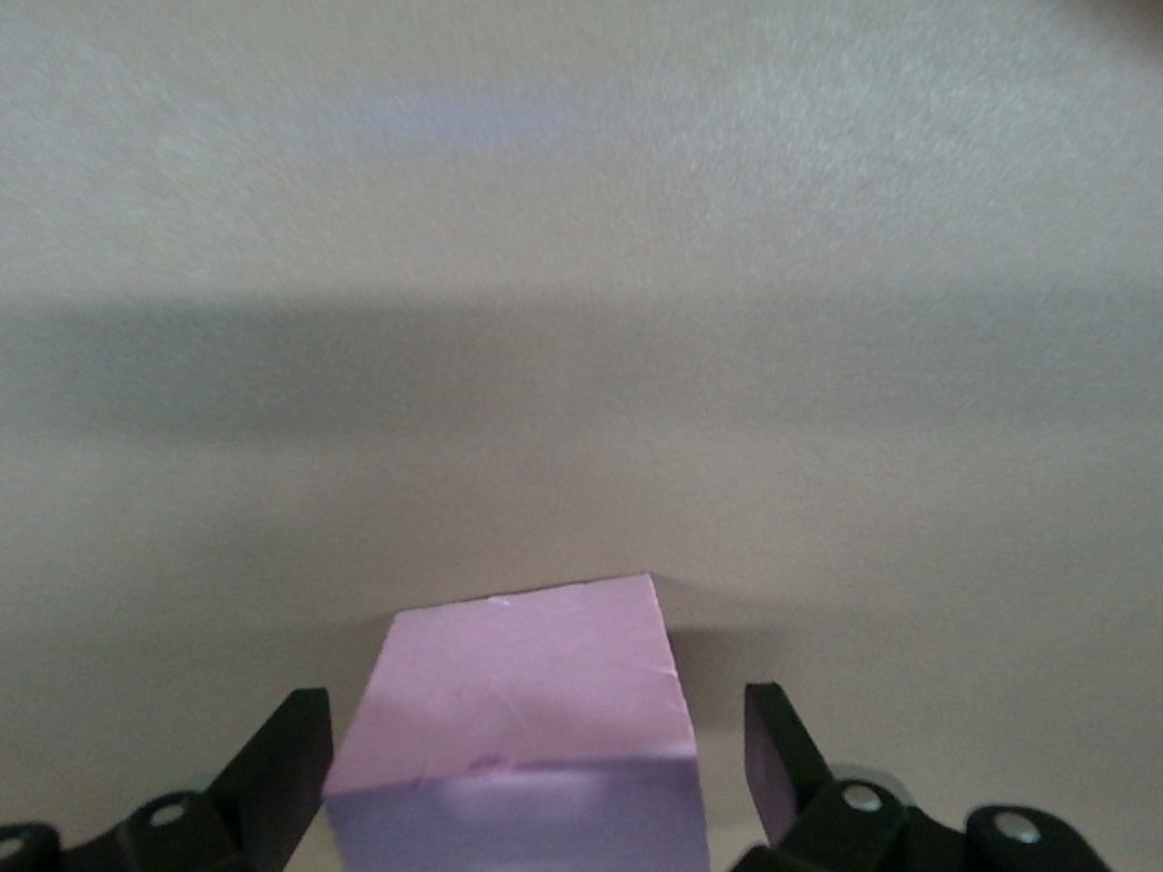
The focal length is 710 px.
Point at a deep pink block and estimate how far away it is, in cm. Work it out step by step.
Pixel: (518, 740)
Edges: (353, 723), (689, 723)
Apparent size = 689 - 353 = 336 px
Actual size ~ 6.1 cm
Depth = focal length * actual size / apparent size = 710 * 6.1 / 336 = 12.9 cm
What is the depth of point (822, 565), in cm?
16.6
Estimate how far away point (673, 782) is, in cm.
11.2
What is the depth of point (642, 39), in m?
0.136
